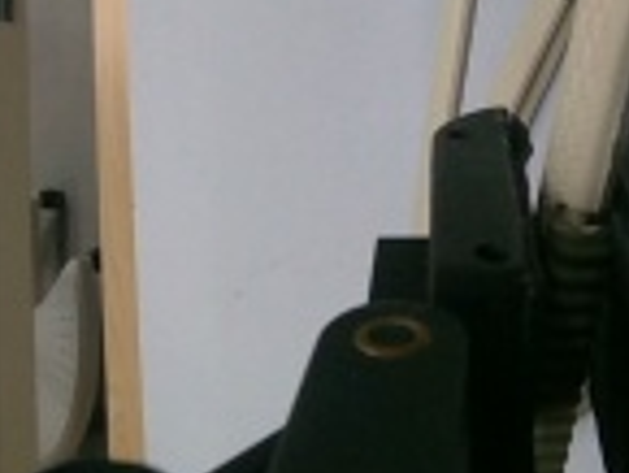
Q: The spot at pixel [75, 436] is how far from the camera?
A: roughly 77.3 in
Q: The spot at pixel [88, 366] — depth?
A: roughly 75.6 in
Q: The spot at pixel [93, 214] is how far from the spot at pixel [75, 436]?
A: roughly 17.5 in
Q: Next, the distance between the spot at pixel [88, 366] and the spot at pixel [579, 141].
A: roughly 74.9 in
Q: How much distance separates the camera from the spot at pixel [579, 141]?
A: roughly 3.5 in
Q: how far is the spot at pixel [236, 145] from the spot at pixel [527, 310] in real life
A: roughly 12.8 in
